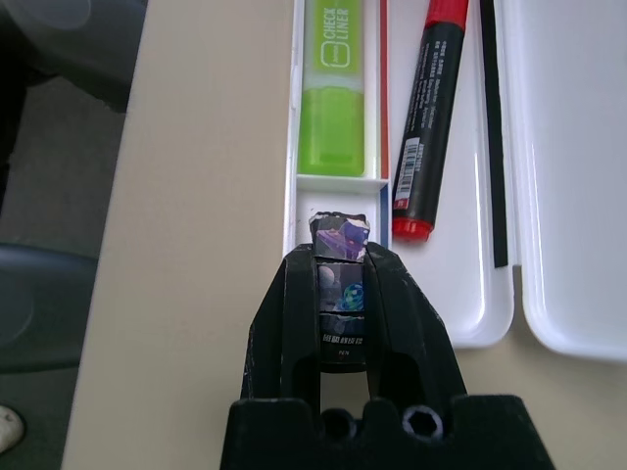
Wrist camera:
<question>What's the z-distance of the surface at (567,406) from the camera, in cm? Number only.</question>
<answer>15.6</answer>
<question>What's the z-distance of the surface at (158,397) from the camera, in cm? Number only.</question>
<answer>14.4</answer>
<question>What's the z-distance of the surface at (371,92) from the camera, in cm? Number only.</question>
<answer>16.7</answer>
